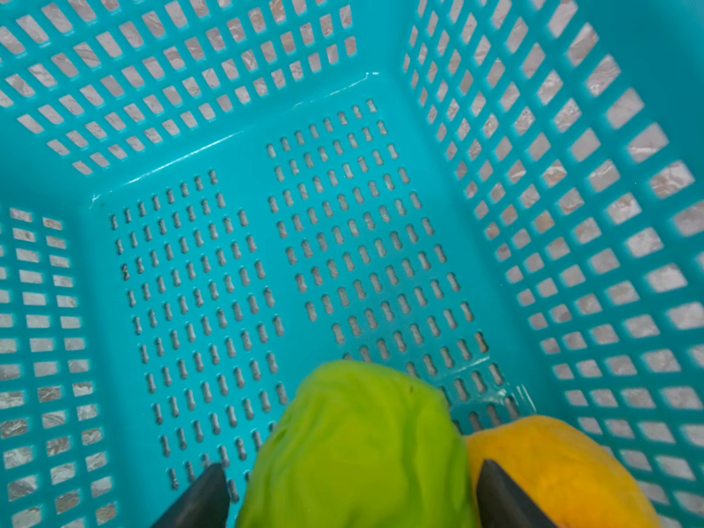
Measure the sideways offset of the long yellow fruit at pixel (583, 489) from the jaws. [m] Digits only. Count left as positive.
-0.064
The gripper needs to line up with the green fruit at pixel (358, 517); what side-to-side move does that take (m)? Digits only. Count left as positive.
-0.002
